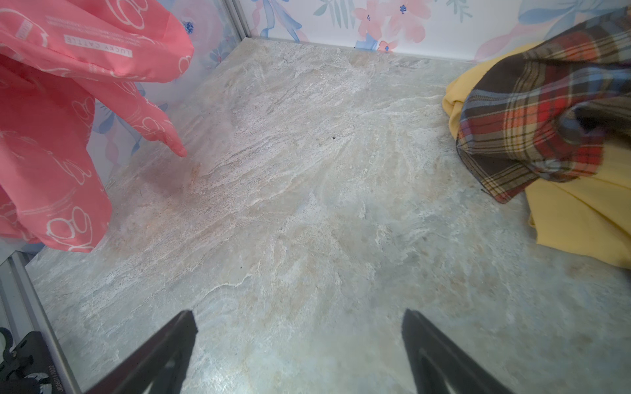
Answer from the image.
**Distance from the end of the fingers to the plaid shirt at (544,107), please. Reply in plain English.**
Something like 28.4 centimetres.

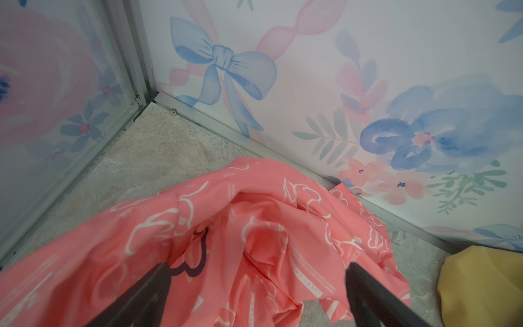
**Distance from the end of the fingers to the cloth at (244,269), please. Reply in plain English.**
Something like 9.1 centimetres.

